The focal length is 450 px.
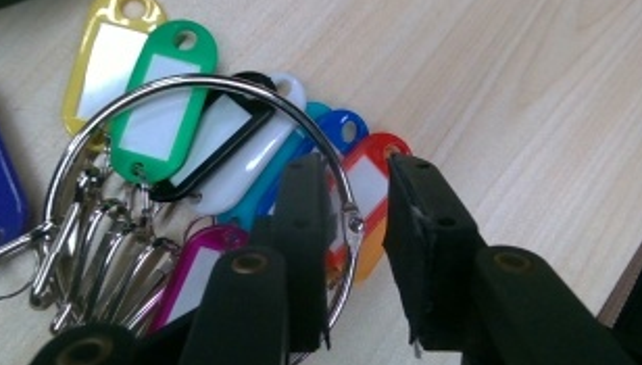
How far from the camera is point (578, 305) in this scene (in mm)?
62

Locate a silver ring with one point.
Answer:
[184, 82]

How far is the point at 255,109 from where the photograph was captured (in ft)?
0.417

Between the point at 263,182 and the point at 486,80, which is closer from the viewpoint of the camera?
the point at 263,182

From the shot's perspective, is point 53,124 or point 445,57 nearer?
point 53,124

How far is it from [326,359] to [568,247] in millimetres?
96

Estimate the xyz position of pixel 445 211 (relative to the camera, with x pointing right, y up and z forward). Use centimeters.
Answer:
(2.1, -0.5, 7.8)

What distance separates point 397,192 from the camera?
0.092 metres

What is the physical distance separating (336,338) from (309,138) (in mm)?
65

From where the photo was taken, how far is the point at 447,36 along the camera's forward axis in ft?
0.505

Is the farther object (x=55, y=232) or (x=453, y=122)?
(x=453, y=122)

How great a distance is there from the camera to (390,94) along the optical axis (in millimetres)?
149

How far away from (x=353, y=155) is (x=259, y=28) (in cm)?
4.9

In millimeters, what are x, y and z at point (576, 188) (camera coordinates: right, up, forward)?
(93, -2, 167)

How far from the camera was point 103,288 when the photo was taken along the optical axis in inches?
4.76

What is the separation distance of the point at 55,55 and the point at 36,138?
0.079ft

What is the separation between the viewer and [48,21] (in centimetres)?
12.4

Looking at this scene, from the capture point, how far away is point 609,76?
171 millimetres
